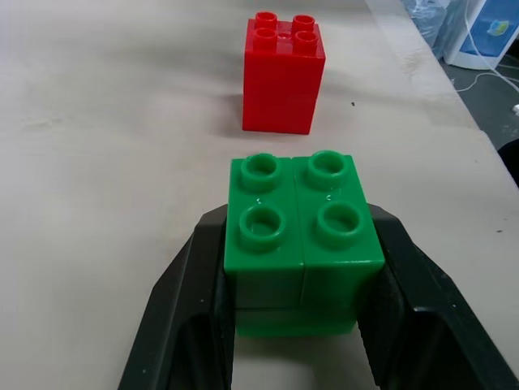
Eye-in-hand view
**Is the green cube's width under 0.065 m?
A: Yes B: No**
A: Yes

**what depth is the green cube at
A: 0.04 m B: 0.07 m**
B: 0.07 m

